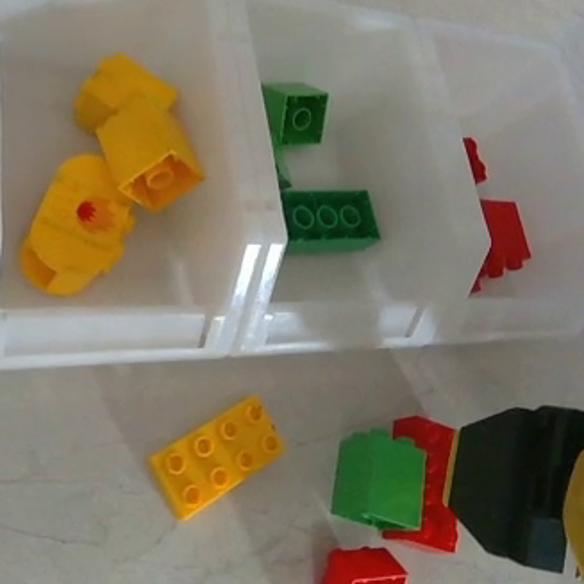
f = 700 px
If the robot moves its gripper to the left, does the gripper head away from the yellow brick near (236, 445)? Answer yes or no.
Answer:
Yes
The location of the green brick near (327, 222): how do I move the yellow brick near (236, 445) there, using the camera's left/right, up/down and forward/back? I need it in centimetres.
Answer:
Right: 5 cm, up: 11 cm and forward: 6 cm
